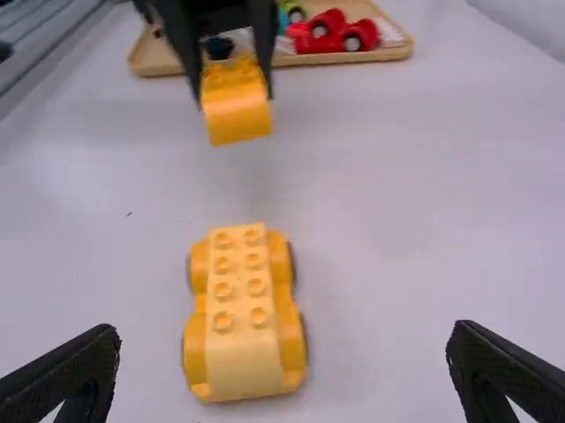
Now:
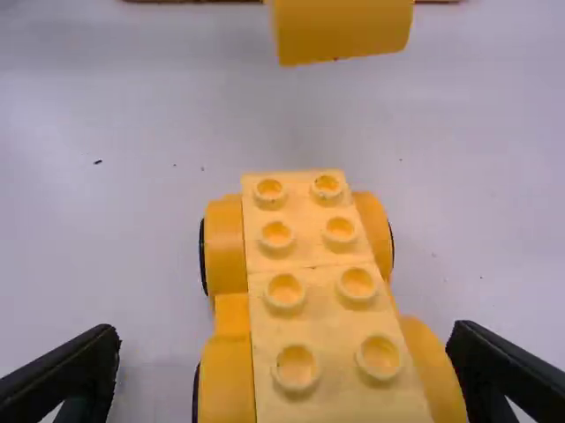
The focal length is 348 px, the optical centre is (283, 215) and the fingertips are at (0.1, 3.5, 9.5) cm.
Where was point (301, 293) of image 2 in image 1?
[230, 290]
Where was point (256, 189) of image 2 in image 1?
[215, 239]
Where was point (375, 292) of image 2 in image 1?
[264, 288]
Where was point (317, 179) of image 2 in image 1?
[246, 231]
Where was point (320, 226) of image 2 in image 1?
[244, 257]
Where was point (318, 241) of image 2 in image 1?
[242, 265]
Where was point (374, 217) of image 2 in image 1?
[278, 254]
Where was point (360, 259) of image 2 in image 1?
[260, 273]
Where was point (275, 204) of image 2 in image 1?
[223, 246]
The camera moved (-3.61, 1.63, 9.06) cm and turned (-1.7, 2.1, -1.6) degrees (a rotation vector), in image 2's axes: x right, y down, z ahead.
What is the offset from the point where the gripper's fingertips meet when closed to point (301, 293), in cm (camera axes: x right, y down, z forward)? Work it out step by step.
In image 1: (230, 290)
Lens distortion: small
With the camera's turn undone = (230, 290) rotated by (1.7, -2.1, 1.6) degrees = (215, 278)
Parallax in x = 215 - 301 = -86 px
Pixels from centre = 215 - 283 = -68 px
Depth = (focal length * move right - pixels from centre * move ahead) / parallax = (348 * (-3.61) - (-68) * 9.06) / (-86) = (-1256.28 - (-616.08)) / (-86) = -640.2 / (-86) = 7.4 cm
Right of the camera = (x - centre x) * depth / focal length = (301 - 283) * 7.4 / 348 = 0.4 cm
Down from the camera = (y - centre y) * depth / focal length = (293 - 215) * 7.4 / 348 = 1.7 cm
From the fingertips = (right, down, depth) - fingertips = (0.4, 1.7, 7.4) - (0.1, 3.5, 9.5) = (0.3, -1.8, -2.1) cm
Would the fingertips close on that exact spot? no
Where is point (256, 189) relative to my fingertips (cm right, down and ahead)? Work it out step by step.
In image 1: (215, 239)
Lens distortion: small
With the camera's turn undone = (215, 239) rotated by (1.7, -2.1, 1.6) degrees = (201, 227)
Parallax in x = 201 - 256 = -55 px
Pixels from centre = 201 - 283 = -82 px
Depth = (focal length * move right - pixels from centre * move ahead) / parallax = (348 * (-3.61) - (-82) * 9.06) / (-55) = (-1256.28 - (-742.92)) / (-55) = -513.36 / (-55) = 9.3 cm
Right of the camera = (x - centre x) * depth / focal length = (256 - 283) * 9.3 / 348 = -0.7 cm
Down from the camera = (y - centre y) * depth / focal length = (189 - 215) * 9.3 / 348 = -0.7 cm
From the fingertips = (right, down, depth) - fingertips = (-0.7, -0.7, 9.3) - (0.1, 3.5, 9.5) = (-0.8, -4.2, -0.2) cm
Would the fingertips close on that exact spot? no
